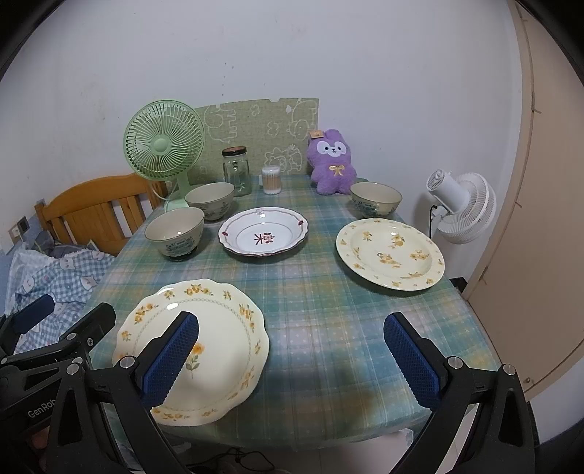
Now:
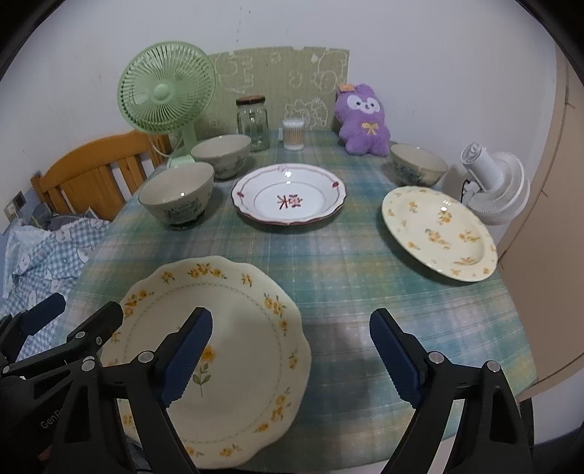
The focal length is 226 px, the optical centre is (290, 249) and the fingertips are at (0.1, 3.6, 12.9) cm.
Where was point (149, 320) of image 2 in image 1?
[155, 325]
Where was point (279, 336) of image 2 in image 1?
[249, 333]
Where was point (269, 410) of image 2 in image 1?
[240, 383]
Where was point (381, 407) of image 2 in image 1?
[330, 388]
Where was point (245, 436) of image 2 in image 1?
[221, 402]
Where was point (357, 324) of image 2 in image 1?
[311, 327]
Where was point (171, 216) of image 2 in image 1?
[170, 249]
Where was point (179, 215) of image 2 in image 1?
[177, 249]
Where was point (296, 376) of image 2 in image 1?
[259, 358]
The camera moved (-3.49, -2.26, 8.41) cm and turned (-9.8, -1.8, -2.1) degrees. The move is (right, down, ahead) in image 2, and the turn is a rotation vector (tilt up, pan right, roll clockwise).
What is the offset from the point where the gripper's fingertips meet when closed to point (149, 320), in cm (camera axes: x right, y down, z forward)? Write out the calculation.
Same point in image 1: (155, 325)
Lens distortion: too large to triangulate
Estimated depth ≈ 20.3 cm
Right of the camera ≈ -15.5 cm
Down from the camera ≈ 7.7 cm
From the fingertips = (right, down, depth) − fingertips = (-15.5, 7.7, 20.3) − (0.1, 3.6, 12.9) = (-15.6, 4.1, 7.4) cm
Between the fingers? no
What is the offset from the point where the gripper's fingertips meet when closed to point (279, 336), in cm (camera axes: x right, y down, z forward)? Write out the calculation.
Same point in image 1: (249, 333)
Lens distortion: small
Without the rotation = (249, 333) rotated by (9.8, 1.8, 2.1) degrees = (256, 290)
Parallax in y = 290 − 336 = -46 px
Pixels from centre = 290 − 249 = 41 px
Depth = (focal length × move down − pixels from centre × move ahead) / parallax = (226 × (-2.26) − 41 × 8.41) / (-46) = (-510.76 − 344.81) / (-46) = -855.57 / (-46) = 18.6 cm
Right of the camera ≈ -1.0 cm
Down from the camera ≈ 7.6 cm
From the fingertips = (right, down, depth) − fingertips = (-1.0, 7.6, 18.6) − (0.1, 3.6, 12.9) = (-1.1, 4.0, 5.7) cm
Between the fingers? no
